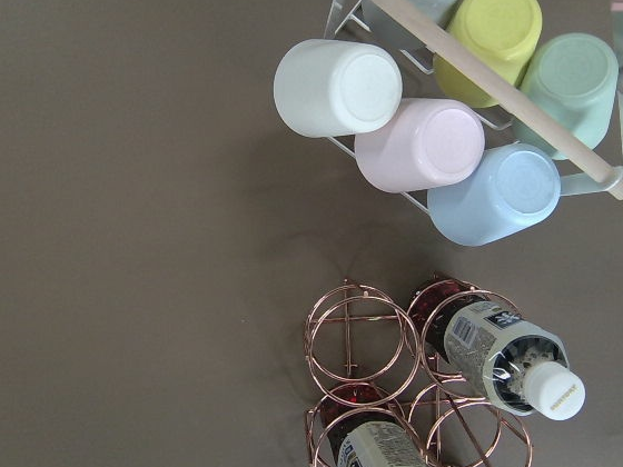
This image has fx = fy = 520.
Please tell me the depth of the surface at (72,148) as seen from the camera.
Answer:
I'd estimate 19.6 inches.
Tell me the distance from the viewpoint to the surface at (1,380).
Answer:
19.9 inches or so.
how far away is the surface at (189,129) from the camera in this shot
Answer:
19.7 inches or so.
If you measured from the camera, would the surface at (530,52) or the surface at (257,45) be closer?
Answer:
The surface at (530,52), I think.
depth of the surface at (185,76)
Answer:
Around 19.6 inches.
From where this photo was taken, how far away is the surface at (376,361)?
Answer:
Somewhere near 20.4 inches.
